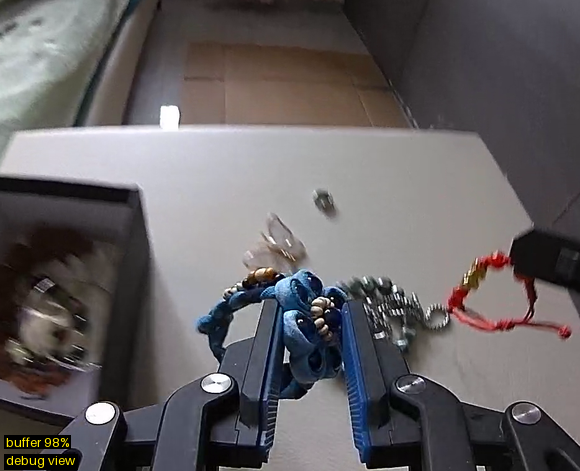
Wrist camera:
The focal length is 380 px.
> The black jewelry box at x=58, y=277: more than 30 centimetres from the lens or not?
No.
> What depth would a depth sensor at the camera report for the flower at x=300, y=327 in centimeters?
As far as I can tell, the flower at x=300, y=327 is 11.6 centimetres from the camera.
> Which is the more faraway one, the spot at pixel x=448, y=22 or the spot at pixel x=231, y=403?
Of the spot at pixel x=448, y=22 and the spot at pixel x=231, y=403, the one farther from the camera is the spot at pixel x=448, y=22.
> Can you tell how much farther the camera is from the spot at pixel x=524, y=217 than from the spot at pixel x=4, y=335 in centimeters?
Behind the spot at pixel x=4, y=335, at a greater camera distance, sits the spot at pixel x=524, y=217, by 13.0 centimetres.
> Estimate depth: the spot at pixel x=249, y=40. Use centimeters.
The spot at pixel x=249, y=40 appears at a camera distance of 124.9 centimetres.
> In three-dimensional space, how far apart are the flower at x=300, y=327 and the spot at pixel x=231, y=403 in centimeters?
The spot at pixel x=231, y=403 lies at a distance from the flower at x=300, y=327 of about 4.2 centimetres.
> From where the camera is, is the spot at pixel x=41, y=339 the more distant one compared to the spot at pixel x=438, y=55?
No.
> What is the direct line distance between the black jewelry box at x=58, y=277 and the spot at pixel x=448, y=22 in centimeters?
The black jewelry box at x=58, y=277 and the spot at pixel x=448, y=22 sit about 104.0 centimetres from each other.
